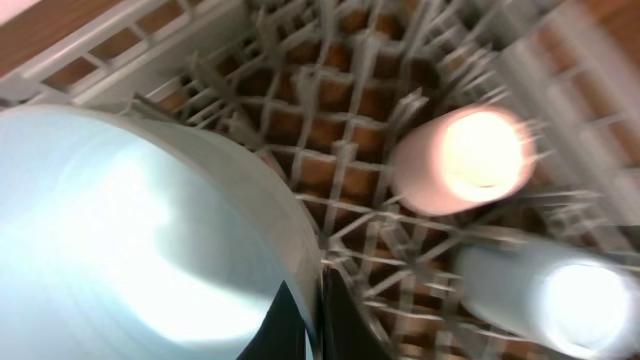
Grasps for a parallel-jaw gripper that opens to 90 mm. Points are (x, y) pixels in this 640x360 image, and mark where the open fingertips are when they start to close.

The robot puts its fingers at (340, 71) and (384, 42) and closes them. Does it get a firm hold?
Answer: Yes

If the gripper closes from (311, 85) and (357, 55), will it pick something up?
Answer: No

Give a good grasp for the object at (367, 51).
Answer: [[346, 67], [377, 45]]

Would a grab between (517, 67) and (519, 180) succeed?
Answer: No

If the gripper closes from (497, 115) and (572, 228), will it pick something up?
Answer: No

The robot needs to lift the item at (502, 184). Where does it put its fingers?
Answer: [[424, 87], [481, 209]]

